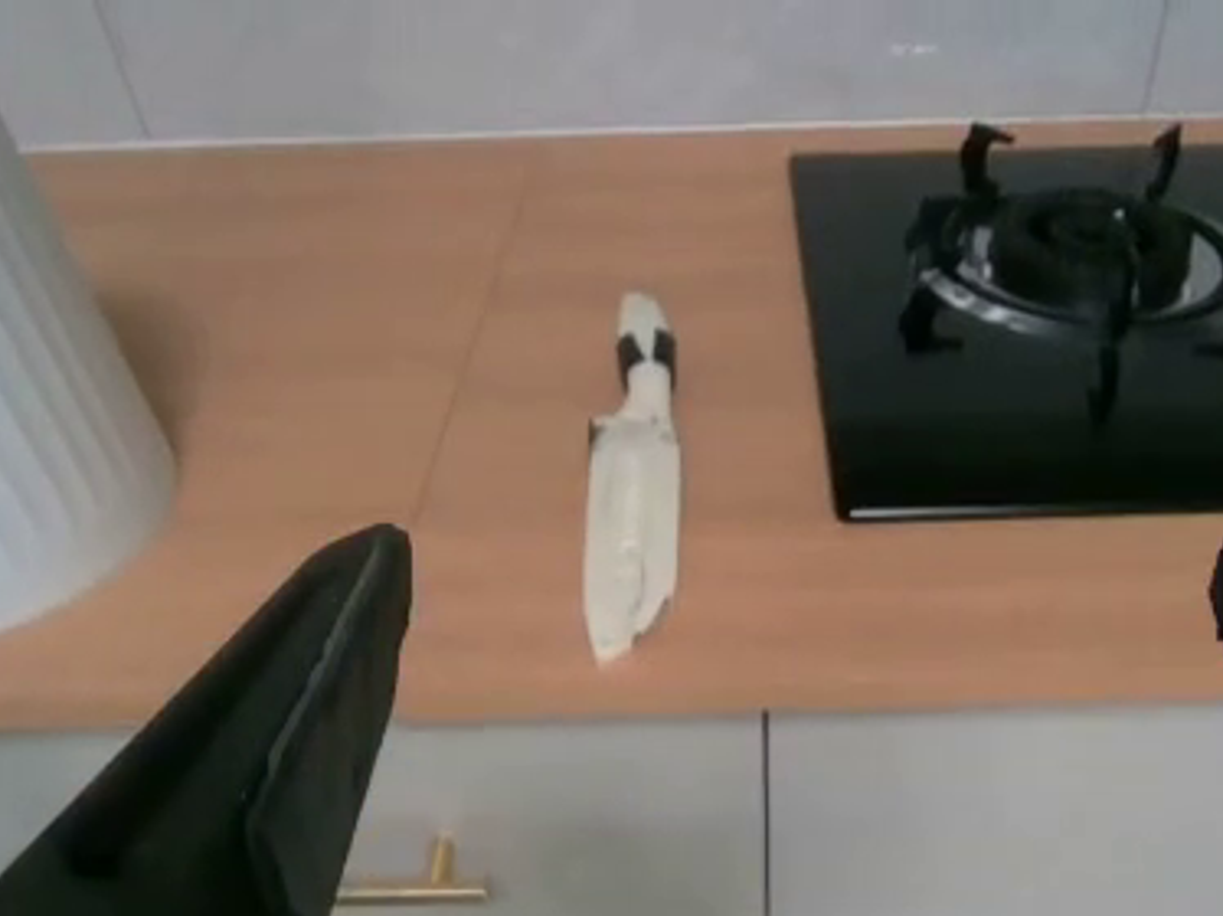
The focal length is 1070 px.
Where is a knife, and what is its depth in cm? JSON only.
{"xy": [632, 508], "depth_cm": 48.1}
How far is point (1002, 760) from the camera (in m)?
0.449
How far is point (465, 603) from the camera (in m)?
0.453
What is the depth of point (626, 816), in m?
0.480
